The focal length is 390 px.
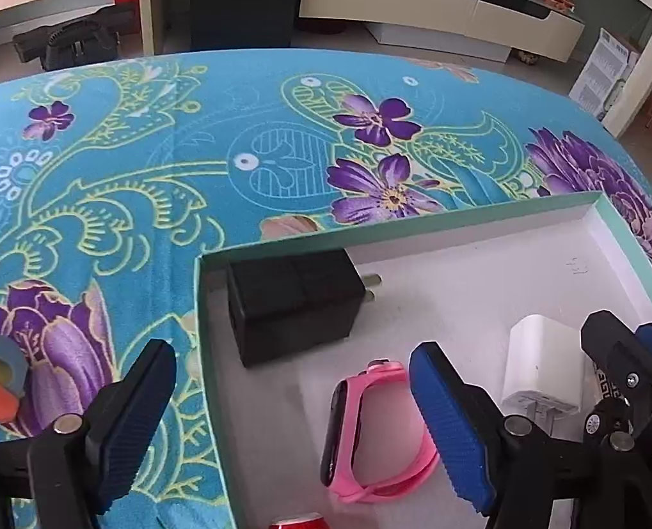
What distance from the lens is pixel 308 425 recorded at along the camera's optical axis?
0.160m

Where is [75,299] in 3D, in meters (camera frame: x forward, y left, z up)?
(0.170, 0.126, -0.020)

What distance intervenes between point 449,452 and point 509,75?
68.28 inches

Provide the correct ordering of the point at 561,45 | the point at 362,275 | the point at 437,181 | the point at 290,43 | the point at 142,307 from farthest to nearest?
1. the point at 561,45
2. the point at 290,43
3. the point at 437,181
4. the point at 362,275
5. the point at 142,307

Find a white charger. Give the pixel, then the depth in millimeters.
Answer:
(542, 368), 161 millimeters

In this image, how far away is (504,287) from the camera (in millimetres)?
217

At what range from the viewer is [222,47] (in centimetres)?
105.1

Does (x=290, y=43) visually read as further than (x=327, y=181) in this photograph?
Yes

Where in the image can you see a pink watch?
(375, 432)

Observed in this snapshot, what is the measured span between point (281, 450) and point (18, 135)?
27.3 centimetres

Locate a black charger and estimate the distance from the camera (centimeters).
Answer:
[292,305], 14.7 centimeters

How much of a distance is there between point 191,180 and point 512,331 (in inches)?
7.83

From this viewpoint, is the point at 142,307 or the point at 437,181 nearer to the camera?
the point at 142,307

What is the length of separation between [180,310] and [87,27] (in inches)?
37.41

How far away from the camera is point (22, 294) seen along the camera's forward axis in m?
0.163

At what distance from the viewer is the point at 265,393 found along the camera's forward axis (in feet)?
0.540

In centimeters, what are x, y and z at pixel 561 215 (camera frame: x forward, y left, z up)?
(25.0, -17.4, 3.3)

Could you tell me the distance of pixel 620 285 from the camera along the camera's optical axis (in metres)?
0.238

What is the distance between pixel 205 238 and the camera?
0.668 feet

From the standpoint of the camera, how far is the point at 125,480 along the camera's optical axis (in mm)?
68
